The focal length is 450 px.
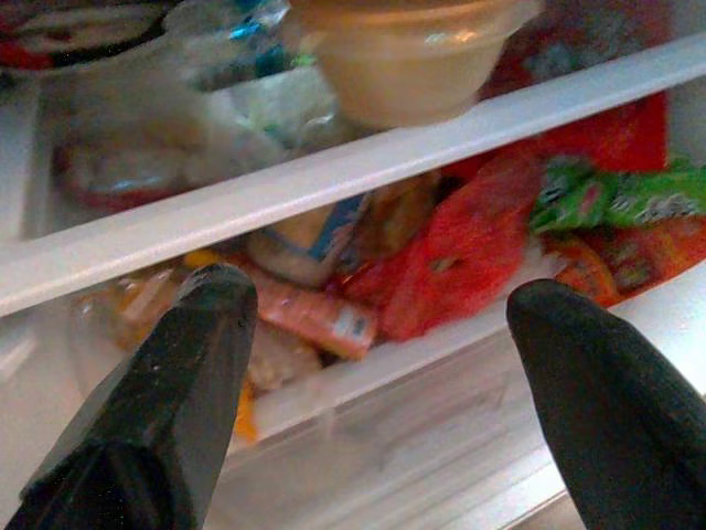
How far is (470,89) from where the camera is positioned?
215 mm

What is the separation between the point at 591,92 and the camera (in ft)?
0.78

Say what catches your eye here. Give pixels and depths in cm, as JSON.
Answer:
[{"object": "pink-wrapped pack", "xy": [314, 315], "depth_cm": 34.7}]

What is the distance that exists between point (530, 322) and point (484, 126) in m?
0.16

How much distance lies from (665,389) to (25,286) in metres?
0.20

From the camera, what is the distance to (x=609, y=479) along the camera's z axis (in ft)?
0.23

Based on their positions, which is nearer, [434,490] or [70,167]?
[70,167]

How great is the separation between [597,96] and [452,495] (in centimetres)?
49.6

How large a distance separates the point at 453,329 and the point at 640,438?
32.2 cm

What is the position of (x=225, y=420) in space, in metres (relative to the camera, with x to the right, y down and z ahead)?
(-0.022, 0.027, 0.077)

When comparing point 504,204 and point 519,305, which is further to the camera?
point 504,204

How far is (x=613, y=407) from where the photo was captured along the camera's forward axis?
66 mm

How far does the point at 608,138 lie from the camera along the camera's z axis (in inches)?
13.76

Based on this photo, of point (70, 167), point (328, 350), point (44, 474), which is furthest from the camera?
point (328, 350)

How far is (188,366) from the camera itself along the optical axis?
2.46 inches

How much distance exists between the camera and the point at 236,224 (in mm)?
192

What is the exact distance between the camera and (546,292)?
0.310ft

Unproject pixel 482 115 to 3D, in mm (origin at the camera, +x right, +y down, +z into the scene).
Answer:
(64, -75, 226)
